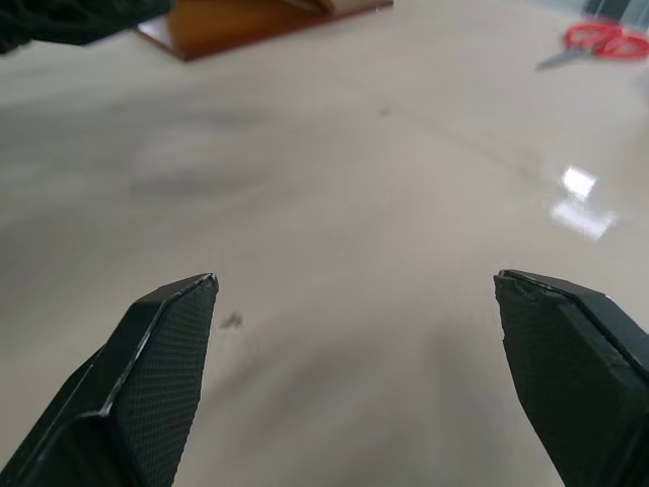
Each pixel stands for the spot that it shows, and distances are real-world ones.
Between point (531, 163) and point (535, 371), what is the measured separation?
200 millimetres

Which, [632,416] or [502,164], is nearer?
[632,416]

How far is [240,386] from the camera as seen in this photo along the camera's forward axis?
0.123 m

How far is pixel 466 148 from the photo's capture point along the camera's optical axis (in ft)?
0.826

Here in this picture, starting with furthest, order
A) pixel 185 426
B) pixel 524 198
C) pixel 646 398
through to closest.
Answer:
pixel 524 198 → pixel 185 426 → pixel 646 398

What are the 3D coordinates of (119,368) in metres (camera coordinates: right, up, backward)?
(-0.031, -0.020, -0.062)

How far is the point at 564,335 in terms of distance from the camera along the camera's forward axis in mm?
71

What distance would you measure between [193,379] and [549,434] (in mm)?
70

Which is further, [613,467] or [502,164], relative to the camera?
[502,164]

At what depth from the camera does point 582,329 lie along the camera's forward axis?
0.221ft

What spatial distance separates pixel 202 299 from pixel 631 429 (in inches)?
3.22

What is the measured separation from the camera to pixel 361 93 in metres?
0.304

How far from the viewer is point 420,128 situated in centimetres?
26.8

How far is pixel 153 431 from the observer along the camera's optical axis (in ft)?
0.215

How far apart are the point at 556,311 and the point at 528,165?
197mm

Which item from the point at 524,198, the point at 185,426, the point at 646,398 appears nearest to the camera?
the point at 646,398

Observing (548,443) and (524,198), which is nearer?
(548,443)

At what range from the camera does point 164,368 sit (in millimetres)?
71

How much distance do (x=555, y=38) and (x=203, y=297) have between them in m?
0.481

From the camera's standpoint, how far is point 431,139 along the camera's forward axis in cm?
25.9

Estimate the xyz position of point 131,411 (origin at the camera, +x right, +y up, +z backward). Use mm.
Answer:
(-29, -26, -60)

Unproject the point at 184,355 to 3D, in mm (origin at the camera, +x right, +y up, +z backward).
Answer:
(-27, -22, -79)
